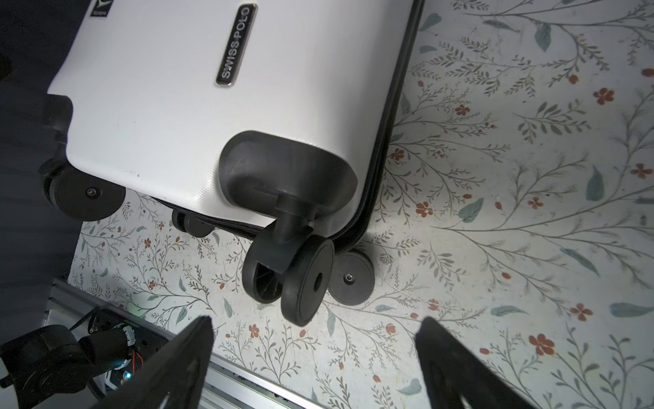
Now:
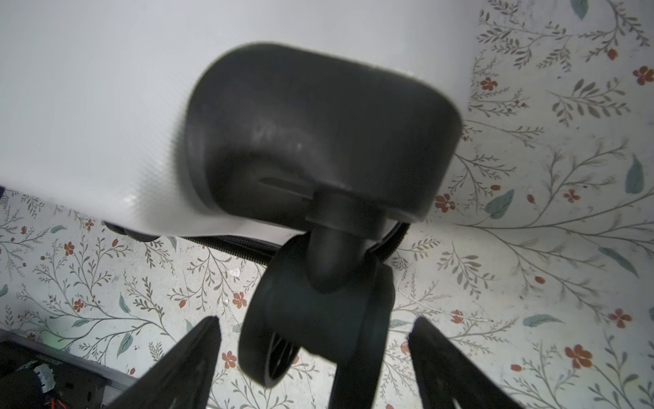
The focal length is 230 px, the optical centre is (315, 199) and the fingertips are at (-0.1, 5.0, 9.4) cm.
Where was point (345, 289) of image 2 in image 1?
[289, 241]
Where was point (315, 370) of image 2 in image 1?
[318, 343]
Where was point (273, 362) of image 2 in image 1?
[260, 287]
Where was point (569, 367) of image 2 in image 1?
[533, 353]
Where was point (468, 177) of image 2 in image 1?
[444, 187]
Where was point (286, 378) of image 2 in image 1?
[295, 348]
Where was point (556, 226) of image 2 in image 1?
[521, 229]
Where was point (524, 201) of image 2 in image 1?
[493, 207]
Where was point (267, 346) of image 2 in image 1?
[252, 269]
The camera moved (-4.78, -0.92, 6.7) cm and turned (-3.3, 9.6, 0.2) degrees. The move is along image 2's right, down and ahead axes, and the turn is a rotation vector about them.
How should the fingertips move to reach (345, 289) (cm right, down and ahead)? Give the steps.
Match in image 1: (289, 241)
Lens distortion: small
Corrected for the turn = (289, 241) rotated by (3.3, -9.6, -0.2) degrees = (249, 229)
Disparity in x = 249 - 345 = -96 px
Pixels from centre = 249 - 315 = -66 px
Depth = (focal length · move right - pixels from centre · move ahead) / disparity = (230 · (-4.78) - (-66) · 6.7) / (-96) = (-1099.4 - (-442.2)) / (-96) = -657.2 / (-96) = 6.8 cm
Right of the camera ≈ 0.9 cm
Down from the camera ≈ 2.5 cm
Offset = (right, down, depth) - fingertips = (0.9, 2.5, 6.8) - (-0.1, 5.0, 9.4) = (1.0, -2.5, -2.6) cm
Would the fingertips close on that exact spot? no
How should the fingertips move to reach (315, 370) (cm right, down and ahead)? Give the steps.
Match in image 1: (318, 343)
Lens distortion: small
Corrected for the turn = (318, 343) rotated by (3.3, -9.6, -0.2) degrees = (280, 327)
Disparity in y = 327 - 370 = -43 px
Pixels from centre = 327 - 199 = 128 px
Depth = (focal length · move down - pixels from centre · move ahead) / disparity = (230 · (-0.92) - 128 · 6.7) / (-43) = (-211.6 - 857.6) / (-43) = -1069.2 / (-43) = 24.9 cm
Right of the camera ≈ 0.1 cm
Down from the camera ≈ 17.4 cm
Offset = (right, down, depth) - fingertips = (0.1, 17.4, 24.9) - (-0.1, 5.0, 9.4) = (0.2, 12.4, 15.5) cm
Would the fingertips close on that exact spot? no
